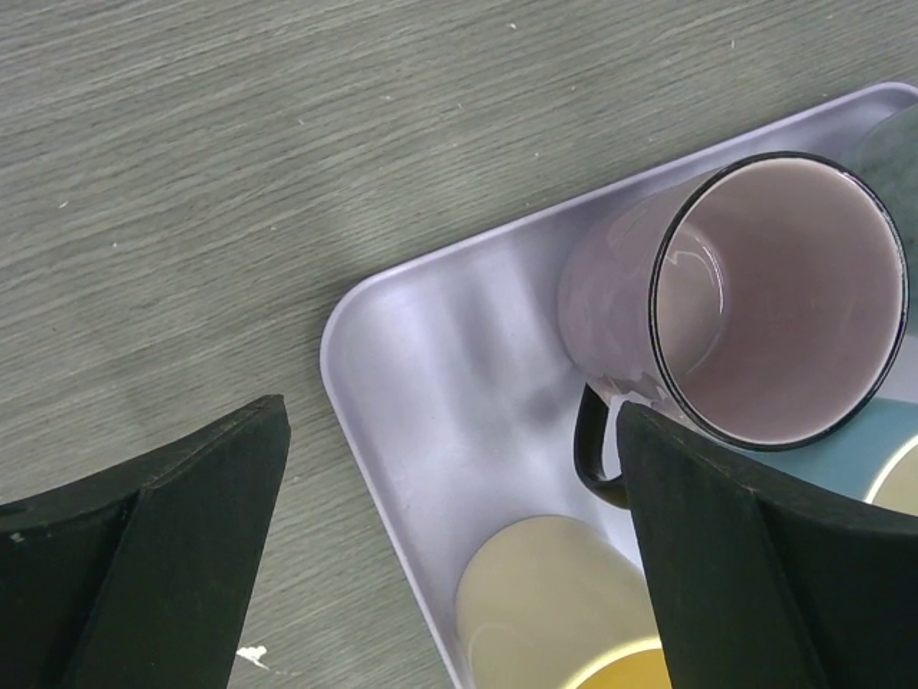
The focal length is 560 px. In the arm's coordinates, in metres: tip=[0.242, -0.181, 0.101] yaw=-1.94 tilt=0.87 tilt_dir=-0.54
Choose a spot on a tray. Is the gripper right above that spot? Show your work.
Tray: pixel (453, 386)
Spot straight below the gripper: (412, 382)
Offset right in the picture ≈ 0.017 m
Offset up in the picture ≈ -0.002 m
Picture right, in the arm's axes = (cos(yaw), sin(yaw)) = (cos(-1.94), sin(-1.94)) = (-0.361, -0.933)
Picture up, in the arm's axes = (-sin(yaw), cos(yaw)) = (0.933, -0.361)
Move = offset right × picture right + offset up × picture up = 0.017 × (-0.361, -0.933) + (-0.002) × (0.933, -0.361) = (-0.008, -0.015) m
New position = tip + move = (0.242, -0.181) + (-0.008, -0.015) = (0.234, -0.196) m
Length of the move = √((-0.008)² + (-0.015)²) = 0.017 m
Lined up (within 0.02 m)? 0.017 < 0.02, so yes
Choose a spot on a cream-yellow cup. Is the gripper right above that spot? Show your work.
Cream-yellow cup: pixel (552, 606)
Spot straight below the gripper: (412, 382)
Offset right in the picture ≈ 0.039 m
Offset up in the picture ≈ -0.068 m
Picture right, in the arm's axes = (cos(yaw), sin(yaw)) = (cos(-1.94), sin(-1.94)) = (-0.361, -0.933)
Picture up, in the arm's axes = (-sin(yaw), cos(yaw)) = (0.933, -0.361)
Move = offset right × picture right + offset up × picture up = 0.039 × (-0.361, -0.933) + (-0.068) × (0.933, -0.361) = (-0.078, -0.012) m
New position = tip + move = (0.242, -0.181) + (-0.078, -0.012) = (0.164, -0.193) m
Length of the move = √((-0.078)² + (-0.012)²) = 0.079 m
Lined up (within 0.02 m)? 0.079 ≥ 0.02, so no
